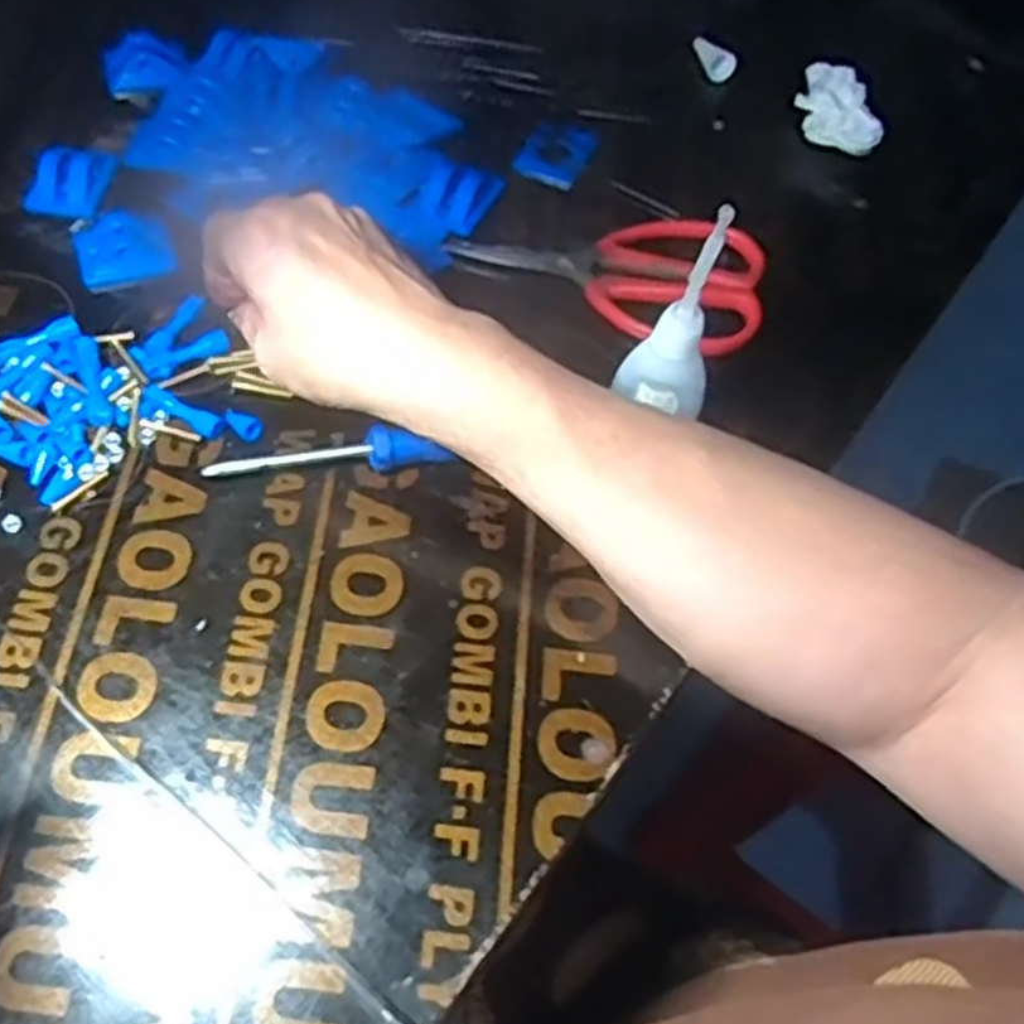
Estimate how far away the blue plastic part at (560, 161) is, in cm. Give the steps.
Edge pixels: (573, 124), (537, 183)
Real size across the view ≈ 3.5 cm
Size in pixels = √((573 − 537)² + (183 − 124)²) = 69 px
Focal length ≈ 970 px
Distance = focal length × real size ÷ size in pixels = 970 × 3.5 ÷ 69 = 49.2 cm
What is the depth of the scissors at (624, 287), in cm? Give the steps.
Edge pixels: (446, 245), (760, 297)
Real size across the view ≈ 14.7 cm
Size in pixels = √((760 − 446)² + (297 − 245)²) = 318 px
Distance = focal length × real size ÷ size in pixels = 970 × 14.7 ÷ 318 = 44.8 cm
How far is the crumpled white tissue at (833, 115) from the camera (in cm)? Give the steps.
Edge pixels: (842, 64), (842, 154)
Real size across the view ≈ 4.6 cm
Size in pixels = 154 − 64 = 90 px
Distance = focal length × real size ÷ size in pixels = 970 × 4.6 ÷ 90 = 49.6 cm
